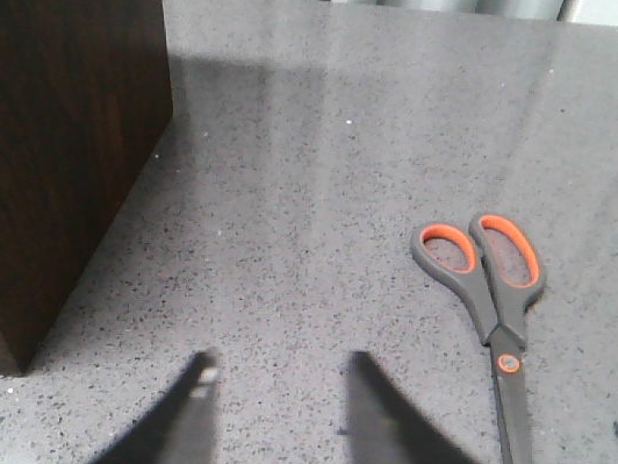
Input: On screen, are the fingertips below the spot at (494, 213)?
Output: yes
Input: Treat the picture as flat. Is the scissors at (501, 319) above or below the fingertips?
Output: above
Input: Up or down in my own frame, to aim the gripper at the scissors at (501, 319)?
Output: down
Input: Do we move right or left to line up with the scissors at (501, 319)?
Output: right
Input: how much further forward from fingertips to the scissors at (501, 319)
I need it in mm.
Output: 183 millimetres
